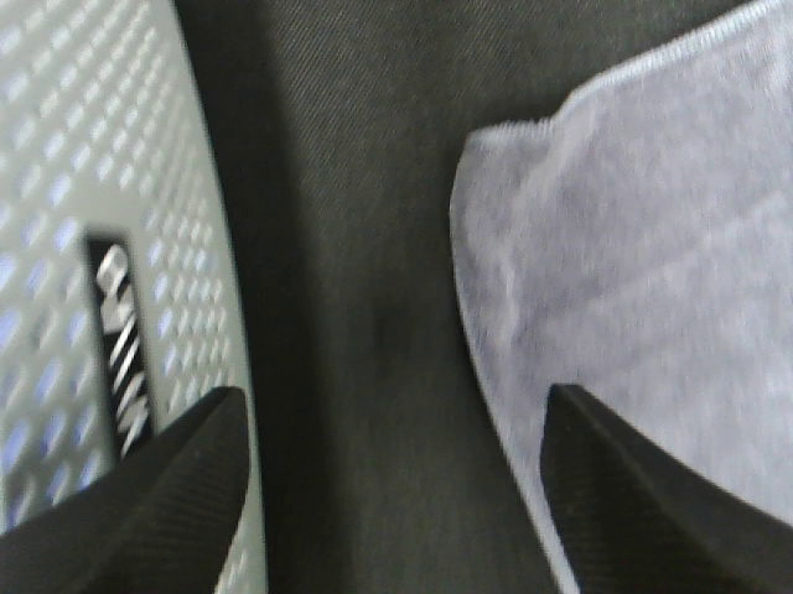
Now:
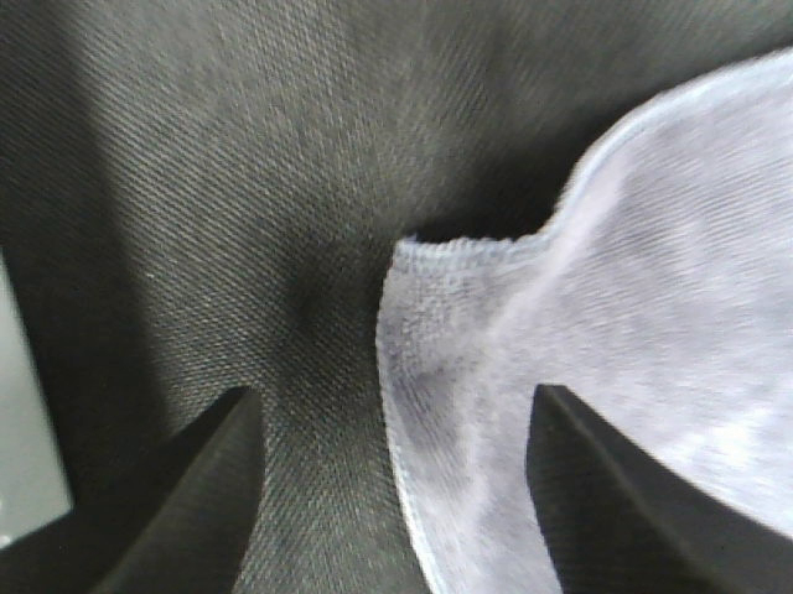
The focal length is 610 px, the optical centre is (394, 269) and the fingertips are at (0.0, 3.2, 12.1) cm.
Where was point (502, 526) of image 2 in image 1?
[527, 345]
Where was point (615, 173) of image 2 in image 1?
[592, 109]
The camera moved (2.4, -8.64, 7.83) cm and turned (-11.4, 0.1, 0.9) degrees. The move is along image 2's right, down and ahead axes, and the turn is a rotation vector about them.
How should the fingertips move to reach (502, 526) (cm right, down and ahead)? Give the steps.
In image 1: (527, 345)
Lens distortion: small
Without the rotation = (527, 345) rotated by (11.4, -0.1, -0.9) degrees = (525, 221)
Shift in y = 221 - 526 = -305 px
Pixels from centre = 221 - 269 = -48 px
Depth = (focal length · move down - pixels from centre · move ahead) / shift = (610 · (-8.64) - (-48) · 7.83) / (-305) = (-5270.4 - (-375.84)) / (-305) = -4894.56 / (-305) = 16.0 cm
Right of the camera = (x - centre x) · depth / focal length = (502 - 394) · 16.0 / 610 = 2.8 cm
Down from the camera = (y - centre y) · depth / focal length = (526 - 269) · 16.0 / 610 = 6.7 cm
Offset = (right, down, depth) - fingertips = (2.8, 6.7, 16.0) - (0.0, 3.2, 12.1) = (2.8, 3.5, 3.9) cm
Between the fingers? no
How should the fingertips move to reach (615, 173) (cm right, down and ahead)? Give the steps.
In image 1: (592, 109)
Lens distortion: small
Without the rotation = (592, 109) rotated by (11.4, -0.1, -0.9) degrees = (602, -33)
Shift in y = -33 - 173 = -206 px
Pixels from centre = -33 - 269 = -302 px
Depth = (focal length · move down - pixels from centre · move ahead) / shift = (610 · (-8.64) - (-302) · 7.83) / (-206) = (-5270.4 - (-2364.66)) / (-206) = -2905.74 / (-206) = 14.1 cm
Right of the camera = (x - centre x) · depth / focal length = (615 - 394) · 14.1 / 610 = 5.1 cm
Down from the camera = (y - centre y) · depth / focal length = (173 - 269) · 14.1 / 610 = -2.2 cm
Offset = (right, down, depth) - fingertips = (5.1, -2.2, 14.1) - (0.0, 3.2, 12.1) = (5.1, -5.4, 2.0) cm
Between the fingers? no
